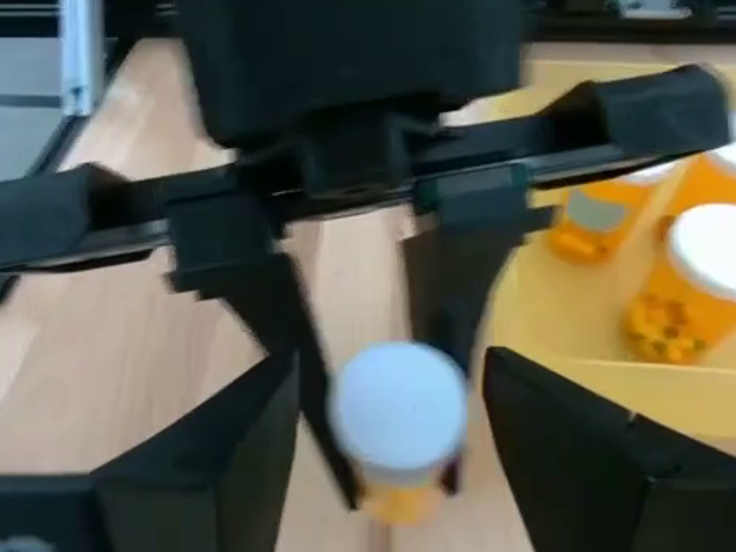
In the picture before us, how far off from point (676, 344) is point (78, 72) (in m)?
0.417

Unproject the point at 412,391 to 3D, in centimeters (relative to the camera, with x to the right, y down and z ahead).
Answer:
(0.9, 2.3, 10.5)

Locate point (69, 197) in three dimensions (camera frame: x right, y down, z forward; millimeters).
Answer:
(-66, -17, 112)

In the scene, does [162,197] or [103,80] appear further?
[103,80]

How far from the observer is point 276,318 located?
0.130 meters

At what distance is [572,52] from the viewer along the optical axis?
1.351 feet

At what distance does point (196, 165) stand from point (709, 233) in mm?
284

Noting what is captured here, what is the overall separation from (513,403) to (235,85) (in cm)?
6.8

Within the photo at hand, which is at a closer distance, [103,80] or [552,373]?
[552,373]

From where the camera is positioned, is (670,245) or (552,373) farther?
(670,245)

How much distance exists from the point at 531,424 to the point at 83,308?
25.8 centimetres

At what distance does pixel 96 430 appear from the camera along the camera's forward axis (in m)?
0.233

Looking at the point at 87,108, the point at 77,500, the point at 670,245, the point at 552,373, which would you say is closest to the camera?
the point at 77,500

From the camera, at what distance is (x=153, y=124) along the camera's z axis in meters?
0.368

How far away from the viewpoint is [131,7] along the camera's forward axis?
16.46 inches

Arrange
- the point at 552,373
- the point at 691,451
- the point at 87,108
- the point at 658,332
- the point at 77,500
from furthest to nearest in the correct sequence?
the point at 87,108
the point at 658,332
the point at 552,373
the point at 691,451
the point at 77,500

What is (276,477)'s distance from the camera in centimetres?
8.4

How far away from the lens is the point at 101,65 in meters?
0.392

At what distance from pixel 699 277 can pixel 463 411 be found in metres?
0.148

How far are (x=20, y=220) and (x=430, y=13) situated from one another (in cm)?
9.6

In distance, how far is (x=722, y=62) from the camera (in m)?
0.401

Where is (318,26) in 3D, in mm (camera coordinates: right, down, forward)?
(-7, -35, 73)

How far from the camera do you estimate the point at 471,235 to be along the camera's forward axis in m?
0.127
